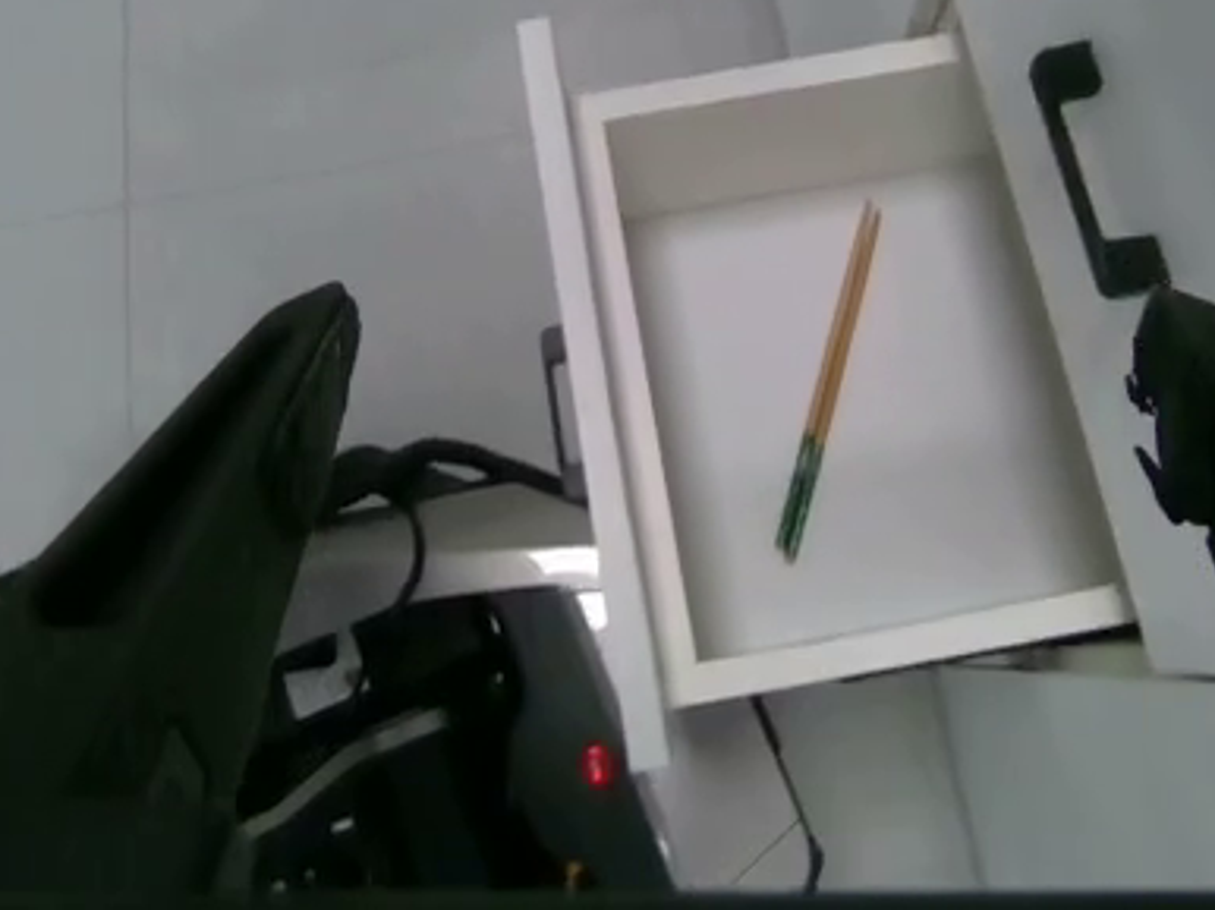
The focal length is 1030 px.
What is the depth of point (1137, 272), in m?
0.370
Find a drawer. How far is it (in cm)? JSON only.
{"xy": [712, 171], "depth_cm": 65.2}
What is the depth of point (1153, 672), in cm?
43.3
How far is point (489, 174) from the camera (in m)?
1.125
